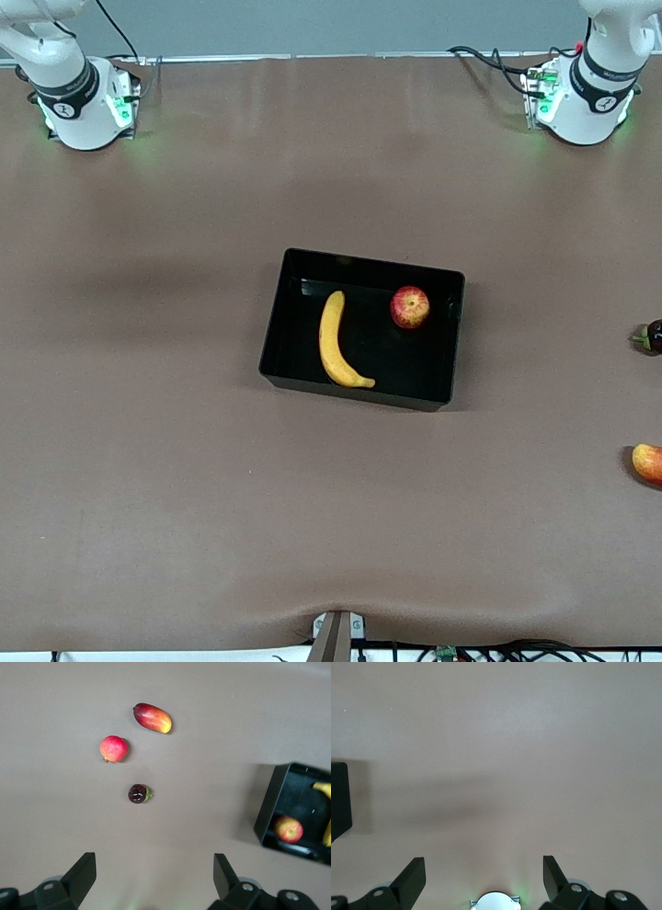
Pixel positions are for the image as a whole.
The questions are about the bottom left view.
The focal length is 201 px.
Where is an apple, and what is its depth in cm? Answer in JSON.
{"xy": [289, 829], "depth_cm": 56.0}
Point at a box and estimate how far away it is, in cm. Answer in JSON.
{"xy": [272, 802], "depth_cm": 53.7}
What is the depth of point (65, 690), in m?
0.645
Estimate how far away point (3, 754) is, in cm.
70.2
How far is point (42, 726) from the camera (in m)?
0.672
